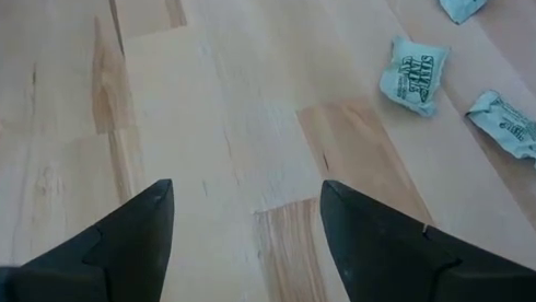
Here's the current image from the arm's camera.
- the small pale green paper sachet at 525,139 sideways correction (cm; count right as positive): 15
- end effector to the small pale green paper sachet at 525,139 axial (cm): 7
